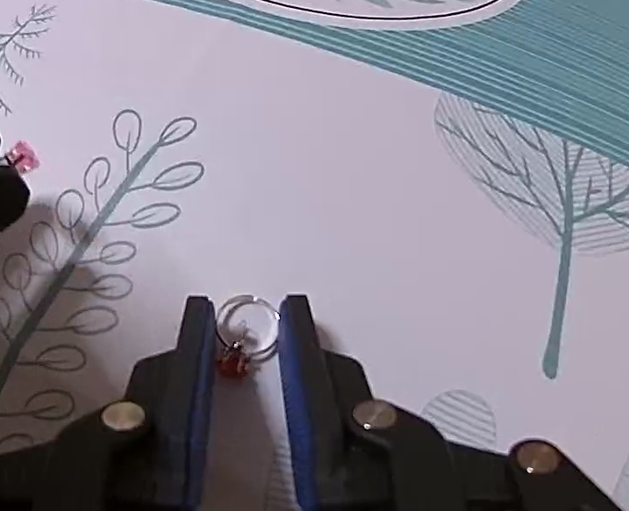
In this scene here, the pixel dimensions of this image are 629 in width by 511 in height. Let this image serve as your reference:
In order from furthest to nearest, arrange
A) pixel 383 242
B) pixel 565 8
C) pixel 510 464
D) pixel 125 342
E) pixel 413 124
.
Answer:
pixel 565 8
pixel 413 124
pixel 383 242
pixel 125 342
pixel 510 464

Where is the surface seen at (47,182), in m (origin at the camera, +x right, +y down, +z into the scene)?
(-0.081, -0.020, 0.147)

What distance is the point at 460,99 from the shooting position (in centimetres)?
17.8

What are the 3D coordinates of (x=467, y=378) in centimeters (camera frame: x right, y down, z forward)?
(4.0, 3.2, 13.3)

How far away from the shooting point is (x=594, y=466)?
0.405ft

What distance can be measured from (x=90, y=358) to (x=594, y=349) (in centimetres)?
13.7

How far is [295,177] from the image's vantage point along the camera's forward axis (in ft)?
0.512

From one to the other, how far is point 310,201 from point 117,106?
0.072m

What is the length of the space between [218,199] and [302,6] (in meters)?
0.095

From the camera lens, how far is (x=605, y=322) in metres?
0.143

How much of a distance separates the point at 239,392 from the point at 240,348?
11 millimetres

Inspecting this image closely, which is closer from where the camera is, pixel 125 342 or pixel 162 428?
pixel 162 428

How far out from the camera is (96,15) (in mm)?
183

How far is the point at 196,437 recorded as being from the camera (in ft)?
0.265

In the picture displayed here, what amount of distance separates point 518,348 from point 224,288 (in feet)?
0.266

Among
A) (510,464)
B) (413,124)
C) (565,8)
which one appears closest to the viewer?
(510,464)

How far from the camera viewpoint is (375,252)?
0.147 meters

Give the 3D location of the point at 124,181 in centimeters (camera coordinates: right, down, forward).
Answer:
(-5.6, -2.1, 15.0)

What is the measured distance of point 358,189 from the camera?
0.513ft

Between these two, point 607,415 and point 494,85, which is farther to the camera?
point 494,85

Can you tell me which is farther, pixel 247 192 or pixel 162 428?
pixel 247 192

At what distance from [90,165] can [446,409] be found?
123 mm

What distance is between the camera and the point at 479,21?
20.1cm
